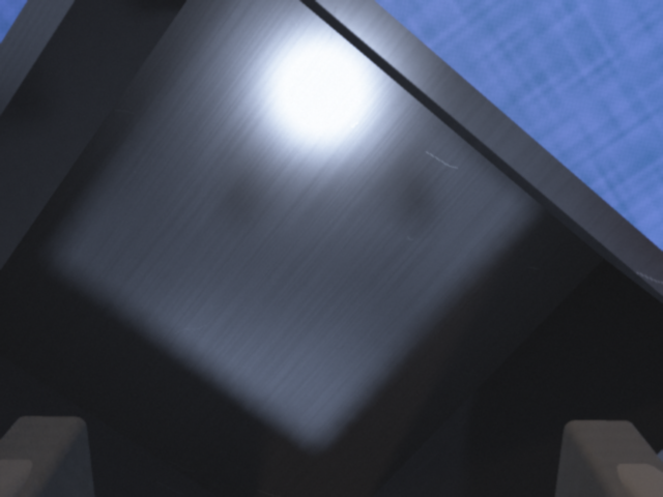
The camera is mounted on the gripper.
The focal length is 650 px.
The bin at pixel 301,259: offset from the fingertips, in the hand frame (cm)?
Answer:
left by 0.7 cm; up by 0.3 cm; forward by 8.8 cm
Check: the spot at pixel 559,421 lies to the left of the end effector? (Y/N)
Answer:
N
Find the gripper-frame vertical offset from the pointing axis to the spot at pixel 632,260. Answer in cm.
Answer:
up by 2.3 cm
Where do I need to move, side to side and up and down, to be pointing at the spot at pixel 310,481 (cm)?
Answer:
left by 0.5 cm; down by 6.6 cm
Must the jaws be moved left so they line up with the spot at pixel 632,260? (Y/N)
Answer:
N
